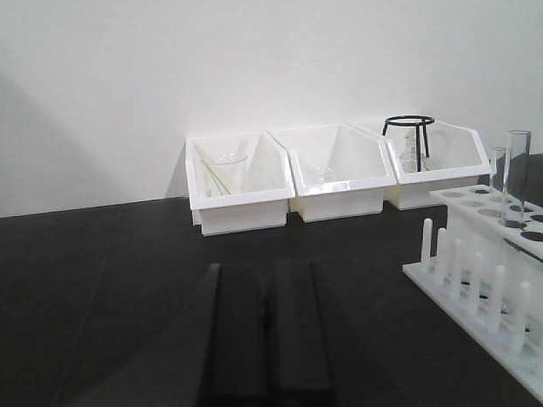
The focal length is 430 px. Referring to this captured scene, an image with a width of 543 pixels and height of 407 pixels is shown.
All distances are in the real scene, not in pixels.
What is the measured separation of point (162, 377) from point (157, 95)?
0.764m

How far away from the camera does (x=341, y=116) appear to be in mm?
858

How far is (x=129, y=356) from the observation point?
1.362 feet

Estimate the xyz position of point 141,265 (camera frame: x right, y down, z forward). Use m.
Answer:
(-0.176, 0.084, 0.579)

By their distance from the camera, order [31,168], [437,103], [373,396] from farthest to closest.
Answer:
[437,103]
[31,168]
[373,396]

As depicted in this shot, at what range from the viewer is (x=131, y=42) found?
2.414ft

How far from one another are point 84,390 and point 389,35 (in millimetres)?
762

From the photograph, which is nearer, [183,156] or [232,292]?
[232,292]

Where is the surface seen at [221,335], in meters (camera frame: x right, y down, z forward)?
(-0.010, 0.027, 0.087)

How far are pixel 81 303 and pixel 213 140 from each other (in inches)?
15.91

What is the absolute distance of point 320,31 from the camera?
791mm

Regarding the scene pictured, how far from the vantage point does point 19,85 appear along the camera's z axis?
725 mm

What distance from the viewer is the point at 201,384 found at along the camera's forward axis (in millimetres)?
68

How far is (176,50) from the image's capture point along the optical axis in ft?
2.474

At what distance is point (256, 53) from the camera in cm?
78.2

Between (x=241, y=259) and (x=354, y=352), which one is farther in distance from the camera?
(x=241, y=259)

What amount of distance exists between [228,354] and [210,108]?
0.755 m

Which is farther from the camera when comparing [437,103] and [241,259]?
[437,103]

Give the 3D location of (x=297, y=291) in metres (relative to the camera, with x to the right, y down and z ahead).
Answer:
(0.006, 0.020, 0.099)

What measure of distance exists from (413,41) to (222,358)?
87.3 cm

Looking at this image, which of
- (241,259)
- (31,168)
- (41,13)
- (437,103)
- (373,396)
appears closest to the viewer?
(373,396)

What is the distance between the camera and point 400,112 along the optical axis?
879mm

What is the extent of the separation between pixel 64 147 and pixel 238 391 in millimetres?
802
